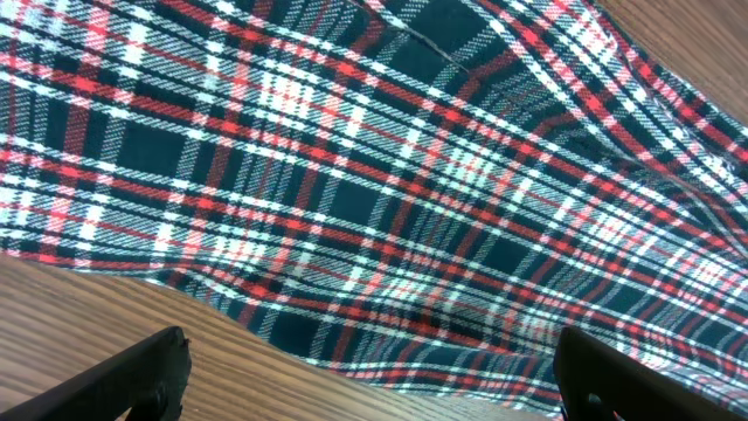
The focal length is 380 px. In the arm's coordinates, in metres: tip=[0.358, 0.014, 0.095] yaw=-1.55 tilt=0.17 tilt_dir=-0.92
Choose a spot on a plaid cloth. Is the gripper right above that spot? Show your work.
Plaid cloth: pixel (424, 177)
Spot straight below the gripper: (345, 207)
Error right in the picture: about 0.040 m
Error up in the picture: about 0.014 m
Picture right, in the arm's axes = (cos(yaw), sin(yaw)) = (cos(-1.55), sin(-1.55)) = (0.021, -1.000)
Picture up, in the arm's axes = (-sin(yaw), cos(yaw)) = (1.000, 0.021)
Move = error right * picture right + error up * picture up = 0.040 * (0.021, -1.000) + 0.014 * (1.000, 0.021) = (0.015, -0.040) m
Target = tip + move = (0.358, 0.014) + (0.015, -0.040) = (0.373, -0.026) m
Distance to move = sqrt(0.015^2 + (-0.040)^2) = 0.043 m
Lined up (within 0.02 m)? 0.043 >= 0.02, so no
